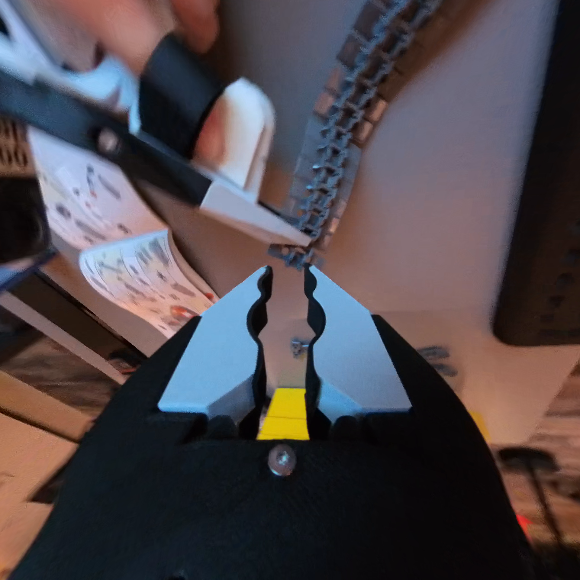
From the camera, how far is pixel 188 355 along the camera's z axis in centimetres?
7.8

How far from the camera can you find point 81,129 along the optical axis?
8.3 centimetres

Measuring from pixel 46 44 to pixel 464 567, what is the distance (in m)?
0.207

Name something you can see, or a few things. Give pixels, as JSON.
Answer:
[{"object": "grey track chain", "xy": [339, 150]}]

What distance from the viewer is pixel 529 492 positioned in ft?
6.929

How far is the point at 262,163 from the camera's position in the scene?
11.9 cm

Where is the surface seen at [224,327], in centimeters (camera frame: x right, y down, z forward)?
(-2.4, 1.4, 8.9)

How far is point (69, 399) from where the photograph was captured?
138.63 inches

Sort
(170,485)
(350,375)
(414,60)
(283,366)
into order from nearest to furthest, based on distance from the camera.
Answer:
1. (170,485)
2. (350,375)
3. (414,60)
4. (283,366)

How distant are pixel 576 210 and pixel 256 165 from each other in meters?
0.188

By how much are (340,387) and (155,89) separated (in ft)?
0.388

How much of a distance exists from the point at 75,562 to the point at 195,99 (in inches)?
4.90

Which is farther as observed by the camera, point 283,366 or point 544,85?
point 283,366

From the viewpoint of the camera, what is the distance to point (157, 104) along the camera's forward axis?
9.0 cm

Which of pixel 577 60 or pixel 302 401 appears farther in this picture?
pixel 302 401

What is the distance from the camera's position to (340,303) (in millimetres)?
101

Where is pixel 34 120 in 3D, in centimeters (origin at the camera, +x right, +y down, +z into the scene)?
(-8.5, -5.6, 8.1)

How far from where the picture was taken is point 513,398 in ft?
1.039
